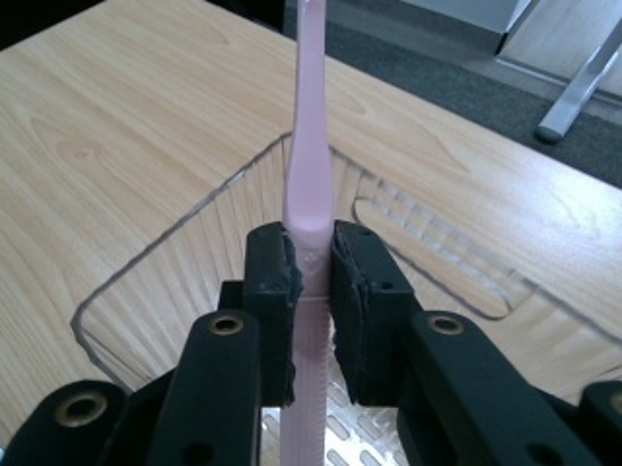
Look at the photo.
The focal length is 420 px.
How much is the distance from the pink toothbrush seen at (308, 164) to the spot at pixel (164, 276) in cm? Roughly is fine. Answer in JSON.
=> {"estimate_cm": 6}
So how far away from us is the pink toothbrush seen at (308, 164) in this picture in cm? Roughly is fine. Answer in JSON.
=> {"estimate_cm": 10}
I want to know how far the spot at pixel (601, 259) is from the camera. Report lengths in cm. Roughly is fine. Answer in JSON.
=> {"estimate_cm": 25}
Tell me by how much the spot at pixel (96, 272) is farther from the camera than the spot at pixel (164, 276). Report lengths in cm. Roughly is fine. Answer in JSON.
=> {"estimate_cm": 11}
